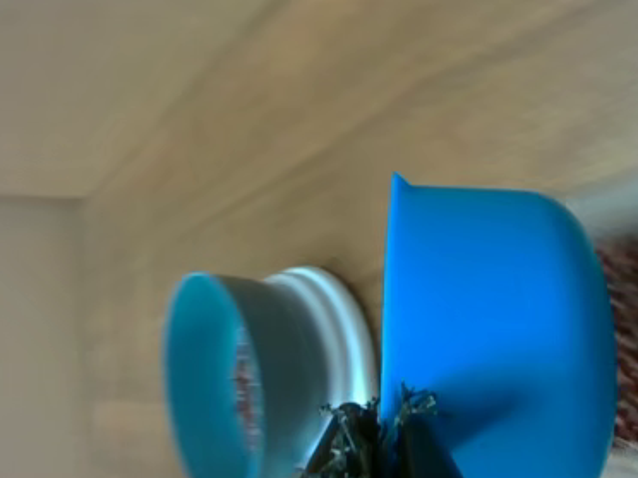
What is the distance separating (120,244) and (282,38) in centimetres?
53.8

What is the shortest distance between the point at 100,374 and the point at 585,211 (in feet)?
3.12

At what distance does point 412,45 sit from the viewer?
1.232ft

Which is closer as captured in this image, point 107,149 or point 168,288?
point 168,288

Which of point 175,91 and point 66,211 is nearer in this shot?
point 175,91

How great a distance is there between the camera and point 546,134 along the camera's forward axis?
0.29 meters

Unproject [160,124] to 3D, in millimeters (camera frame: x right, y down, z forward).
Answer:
(-211, -156, 786)

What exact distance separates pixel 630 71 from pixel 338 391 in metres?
0.27

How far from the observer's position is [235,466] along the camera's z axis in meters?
0.45

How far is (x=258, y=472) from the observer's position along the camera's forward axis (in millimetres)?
357

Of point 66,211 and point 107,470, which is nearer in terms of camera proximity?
point 107,470

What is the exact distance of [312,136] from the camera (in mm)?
476

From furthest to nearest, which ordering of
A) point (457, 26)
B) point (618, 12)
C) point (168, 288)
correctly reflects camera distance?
1. point (168, 288)
2. point (457, 26)
3. point (618, 12)

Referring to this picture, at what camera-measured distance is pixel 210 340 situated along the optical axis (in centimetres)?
49.1

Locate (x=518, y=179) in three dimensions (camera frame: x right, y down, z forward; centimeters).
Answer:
(11.3, -3.4, 30.3)

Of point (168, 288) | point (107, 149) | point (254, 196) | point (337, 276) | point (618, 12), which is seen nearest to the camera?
point (618, 12)

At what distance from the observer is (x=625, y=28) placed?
0.25 meters

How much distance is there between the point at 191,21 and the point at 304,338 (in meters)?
0.35

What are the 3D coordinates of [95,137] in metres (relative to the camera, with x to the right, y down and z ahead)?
(-0.315, -0.145, 0.843)

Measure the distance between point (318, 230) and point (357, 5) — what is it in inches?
7.12

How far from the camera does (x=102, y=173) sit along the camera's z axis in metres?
1.01

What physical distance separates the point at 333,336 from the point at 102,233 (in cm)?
73.5

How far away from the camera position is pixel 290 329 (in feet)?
1.27
